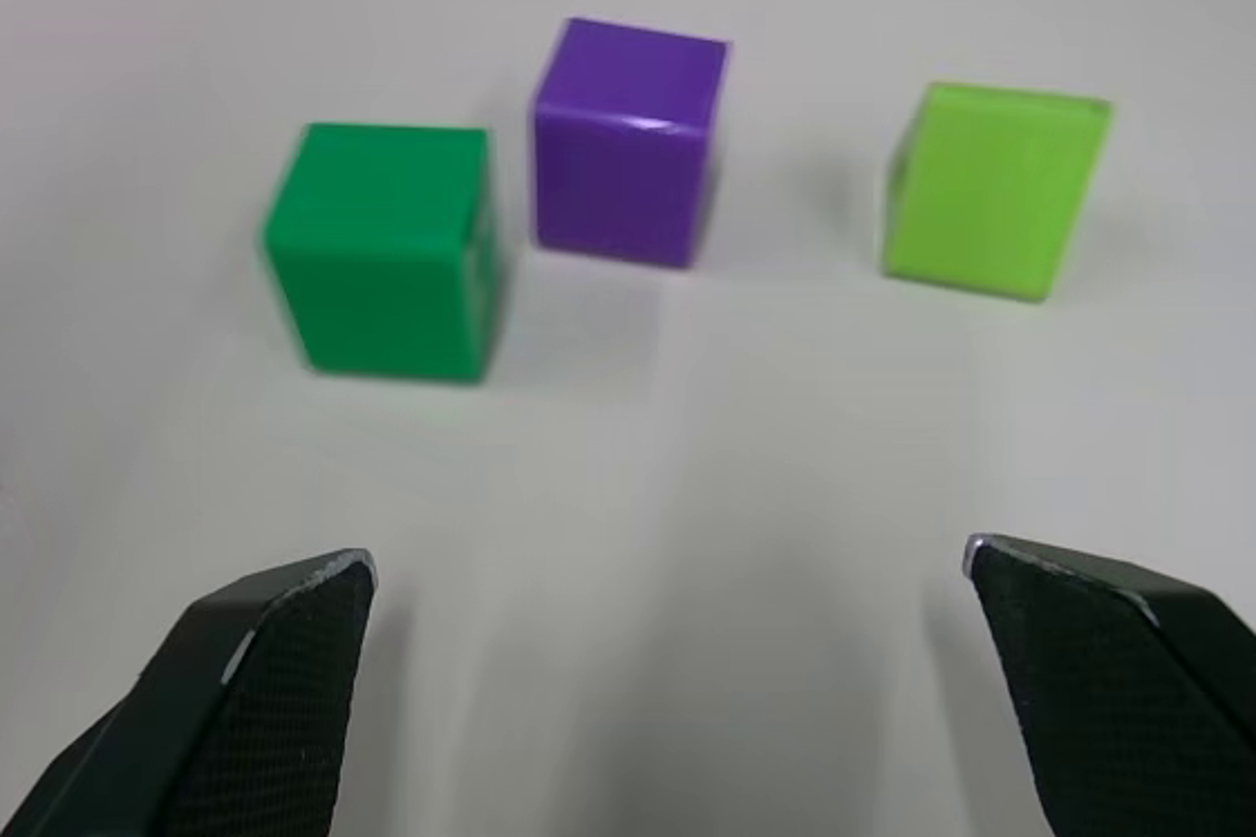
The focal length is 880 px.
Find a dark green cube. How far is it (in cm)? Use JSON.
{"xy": [383, 249], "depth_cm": 12.1}
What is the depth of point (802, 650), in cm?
11.7
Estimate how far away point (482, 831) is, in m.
0.10
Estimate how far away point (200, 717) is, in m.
0.06
